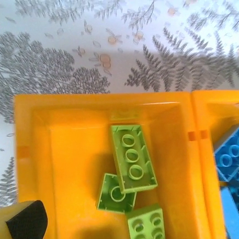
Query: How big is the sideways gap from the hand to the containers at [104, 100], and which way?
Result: 1.2 in to the left
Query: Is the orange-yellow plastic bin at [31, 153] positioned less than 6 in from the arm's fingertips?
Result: Yes
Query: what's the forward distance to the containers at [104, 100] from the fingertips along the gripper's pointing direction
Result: 2.8 in
